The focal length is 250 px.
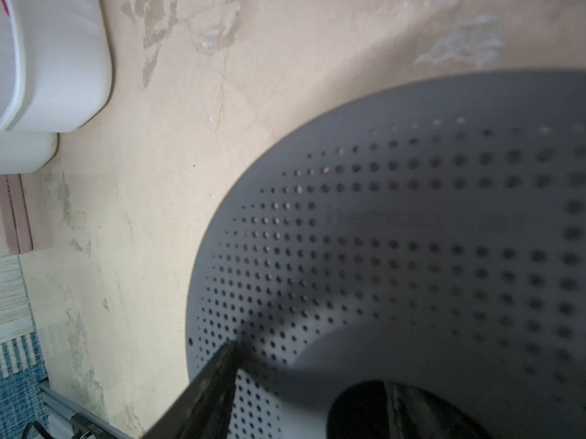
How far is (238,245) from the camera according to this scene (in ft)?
0.293

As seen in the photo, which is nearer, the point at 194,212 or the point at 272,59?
the point at 272,59

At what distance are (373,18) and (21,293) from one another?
2.780ft

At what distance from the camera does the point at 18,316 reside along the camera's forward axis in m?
0.596

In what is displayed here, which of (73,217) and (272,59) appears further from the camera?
(73,217)

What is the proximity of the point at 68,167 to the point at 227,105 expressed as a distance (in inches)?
11.73

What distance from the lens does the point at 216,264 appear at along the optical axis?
9.7cm

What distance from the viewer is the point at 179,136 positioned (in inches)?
8.24

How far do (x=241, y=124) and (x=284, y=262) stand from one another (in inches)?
4.80

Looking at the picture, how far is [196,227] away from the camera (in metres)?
0.213

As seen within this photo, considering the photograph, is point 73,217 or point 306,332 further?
point 73,217

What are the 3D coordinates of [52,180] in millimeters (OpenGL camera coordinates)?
(-341, 53, -380)

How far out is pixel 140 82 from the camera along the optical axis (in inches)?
9.01

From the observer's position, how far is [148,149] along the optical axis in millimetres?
236

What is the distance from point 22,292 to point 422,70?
85.9 cm

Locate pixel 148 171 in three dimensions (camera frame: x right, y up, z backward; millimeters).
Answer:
(-133, 43, -241)

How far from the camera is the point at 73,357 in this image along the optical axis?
44.3 centimetres
